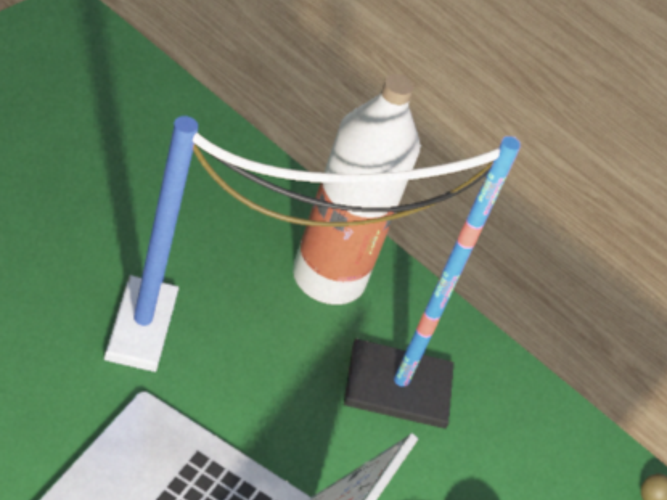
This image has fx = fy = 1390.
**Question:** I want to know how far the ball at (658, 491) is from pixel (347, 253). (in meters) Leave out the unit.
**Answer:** 0.43

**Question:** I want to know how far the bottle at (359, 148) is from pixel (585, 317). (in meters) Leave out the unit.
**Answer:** 1.20

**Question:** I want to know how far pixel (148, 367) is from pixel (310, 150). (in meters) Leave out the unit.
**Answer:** 1.20

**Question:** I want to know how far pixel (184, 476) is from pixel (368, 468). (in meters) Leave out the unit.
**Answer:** 0.21

